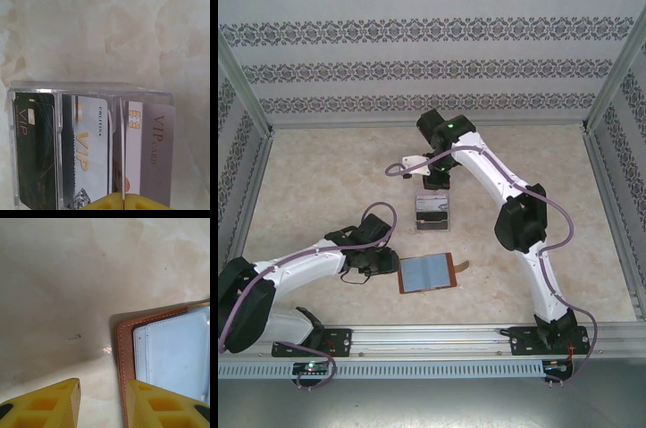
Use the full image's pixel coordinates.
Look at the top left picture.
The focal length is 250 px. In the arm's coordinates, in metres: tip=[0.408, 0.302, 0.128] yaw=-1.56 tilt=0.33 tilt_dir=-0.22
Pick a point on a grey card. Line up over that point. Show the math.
Grey card: pixel (91, 149)
Going straight down, the gripper lands at: (116, 159)
Offset right in the image ≈ -0.016 m
Offset up in the image ≈ 0.004 m
Image right, in the arm's axes = (cos(yaw), sin(yaw)) = (cos(-1.56), sin(-1.56)) = (0.011, -1.000)
Image up, in the arm's axes = (-sin(yaw), cos(yaw)) = (1.000, 0.011)
Move = offset right · image right + offset up · image up = -0.016 · (0.011, -1.000) + 0.004 · (1.000, 0.011) = (0.004, 0.016) m
Target = tip + move = (0.408, 0.302) + (0.004, 0.016) = (0.412, 0.318) m
Distance to move = √(0.004² + 0.016²) = 0.016 m
Lined up before the move (within 0.02 m)? 0.016 < 0.02, so yes
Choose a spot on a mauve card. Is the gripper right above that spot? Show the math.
Mauve card: pixel (157, 149)
Going straight down, the gripper lands at: (116, 159)
Offset right in the image ≈ 0.025 m
Offset up in the image ≈ 0.007 m
Image right, in the arm's axes = (cos(yaw), sin(yaw)) = (cos(-1.56), sin(-1.56)) = (0.011, -1.000)
Image up, in the arm's axes = (-sin(yaw), cos(yaw)) = (1.000, 0.011)
Move = offset right · image right + offset up · image up = 0.025 · (0.011, -1.000) + 0.007 · (1.000, 0.011) = (0.007, -0.025) m
Target = tip + move = (0.408, 0.302) + (0.007, -0.025) = (0.415, 0.277) m
Distance to move = √(0.007² + (-0.025)²) = 0.026 m
Lined up (within 0.02 m)? 0.026 ≥ 0.02, so no
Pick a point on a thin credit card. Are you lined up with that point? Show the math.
Thin credit card: pixel (123, 149)
Going straight down, the gripper lands at: (116, 159)
Offset right in the image ≈ 0.005 m
Offset up in the image ≈ 0.006 m
Image right, in the arm's axes = (cos(yaw), sin(yaw)) = (cos(-1.56), sin(-1.56)) = (0.011, -1.000)
Image up, in the arm's axes = (-sin(yaw), cos(yaw)) = (1.000, 0.011)
Move = offset right · image right + offset up · image up = 0.005 · (0.011, -1.000) + 0.006 · (1.000, 0.011) = (0.006, -0.005) m
Target = tip + move = (0.408, 0.302) + (0.006, -0.005) = (0.414, 0.297) m
Distance to move = √(0.006² + (-0.005)²) = 0.008 m
Lined up (within 0.02 m)? 0.008 < 0.02, so yes
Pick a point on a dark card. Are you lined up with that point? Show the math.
Dark card: pixel (36, 155)
Going straight down, the gripper lands at: (116, 159)
Offset right in the image ≈ -0.055 m
Offset up in the image ≈ -0.004 m
Image right, in the arm's axes = (cos(yaw), sin(yaw)) = (cos(-1.56), sin(-1.56)) = (0.011, -1.000)
Image up, in the arm's axes = (-sin(yaw), cos(yaw)) = (1.000, 0.011)
Move = offset right · image right + offset up · image up = -0.055 · (0.011, -1.000) + (-0.004) · (1.000, 0.011) = (-0.005, 0.055) m
Target = tip + move = (0.408, 0.302) + (-0.005, 0.055) = (0.403, 0.357) m
Distance to move = √((-0.005)² + 0.055²) = 0.055 m
Lined up (within 0.02 m)? 0.055 ≥ 0.02, so no
